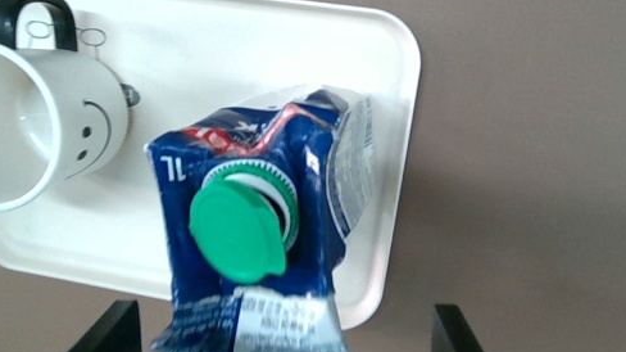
**How far are the pincers' tips from the cup at (19,125)? Answer in inches. Leave out the unit.**
10.1

**Lateral offset, tool tip to the milk at (254,237)? Answer in inches.**
left by 0.3

**how far is the milk at (254,237) off the gripper line vertically in the hand cam
Answer in inches.**
up by 1.4

